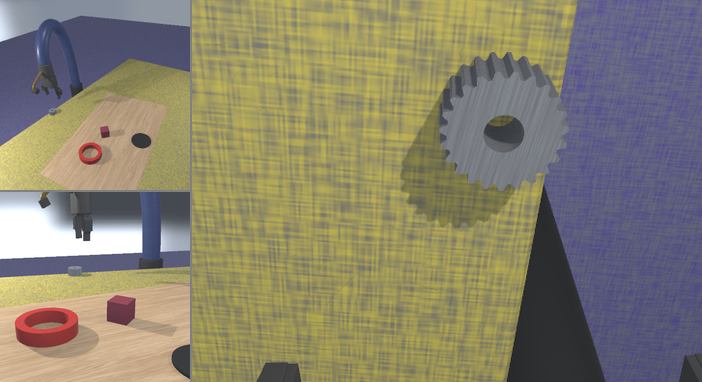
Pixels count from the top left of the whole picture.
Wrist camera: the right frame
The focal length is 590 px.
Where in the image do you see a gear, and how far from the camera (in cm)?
(512, 140), 20.9 cm

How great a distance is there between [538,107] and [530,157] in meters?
0.018

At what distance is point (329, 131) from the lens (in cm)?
22.4

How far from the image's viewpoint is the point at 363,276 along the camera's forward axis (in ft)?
0.844

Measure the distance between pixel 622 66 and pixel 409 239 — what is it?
744 millimetres

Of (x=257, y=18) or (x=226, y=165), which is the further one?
(x=226, y=165)

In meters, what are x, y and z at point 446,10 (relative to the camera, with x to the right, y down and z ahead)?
(0.000, -0.063, 0.202)

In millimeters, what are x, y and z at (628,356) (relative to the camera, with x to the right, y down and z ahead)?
(365, 334, 1190)

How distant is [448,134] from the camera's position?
7.84 inches

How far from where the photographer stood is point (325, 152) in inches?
8.98

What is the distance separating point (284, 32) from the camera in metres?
0.206

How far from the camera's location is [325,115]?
22.1cm

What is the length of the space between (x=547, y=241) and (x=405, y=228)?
1.310ft

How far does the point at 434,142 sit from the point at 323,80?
0.156 ft

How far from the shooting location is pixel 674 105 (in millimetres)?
933

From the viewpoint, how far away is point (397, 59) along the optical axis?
8.29 inches
